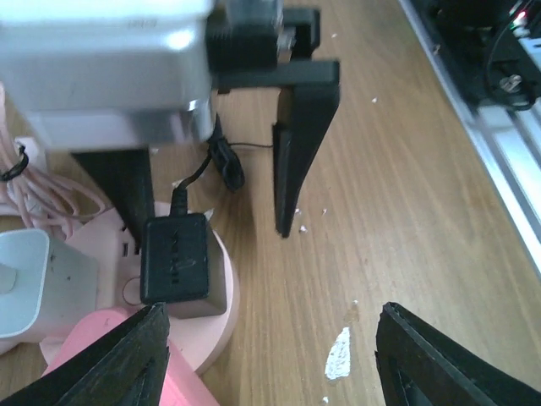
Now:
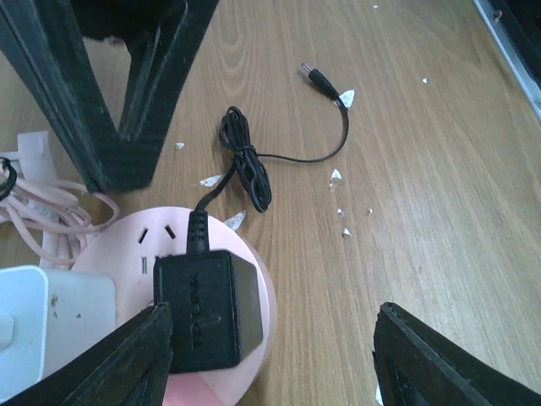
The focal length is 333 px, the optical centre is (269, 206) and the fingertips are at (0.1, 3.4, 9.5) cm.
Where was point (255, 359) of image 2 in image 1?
[219, 326]
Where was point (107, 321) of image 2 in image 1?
[91, 293]
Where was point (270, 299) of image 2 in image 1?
[234, 281]
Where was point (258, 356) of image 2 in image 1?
[221, 324]
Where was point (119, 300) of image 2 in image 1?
[101, 277]
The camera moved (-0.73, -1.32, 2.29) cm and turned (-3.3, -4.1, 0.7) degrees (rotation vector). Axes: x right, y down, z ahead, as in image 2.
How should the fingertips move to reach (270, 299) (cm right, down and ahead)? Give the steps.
In image 1: (234, 281)
Lens distortion: small
Corrected for the turn = (234, 281) rotated by (3.3, 4.1, -0.7) degrees = (259, 261)
Disparity in y = 261 - 299 = -38 px
Pixels from centre = 261 - 206 = 55 px
Depth = (focal length * move down - pixels from centre * move ahead) / disparity = (333 * (-1.32) - 55 * 2.29) / (-38) = (-439.56 - 125.95) / (-38) = -565.51 / (-38) = 14.9 cm
Right of the camera = (x - centre x) * depth / focal length = (270 - 269) * 14.9 / 333 = 0.0 cm
Down from the camera = (y - centre y) * depth / focal length = (299 - 206) * 14.9 / 333 = 4.2 cm
Offset = (right, down, depth) - fingertips = (0.0, 4.2, 14.9) - (0.1, 3.4, 9.5) = (-0.1, 0.8, 5.4) cm
Would the fingertips close on that exact spot? no
